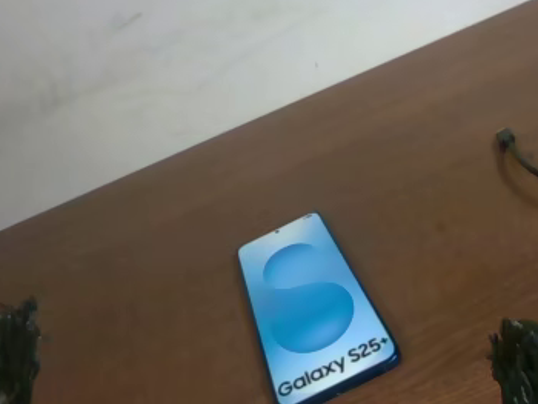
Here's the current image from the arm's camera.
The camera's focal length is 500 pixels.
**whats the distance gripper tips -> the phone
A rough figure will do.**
Approx. 22 centimeters.

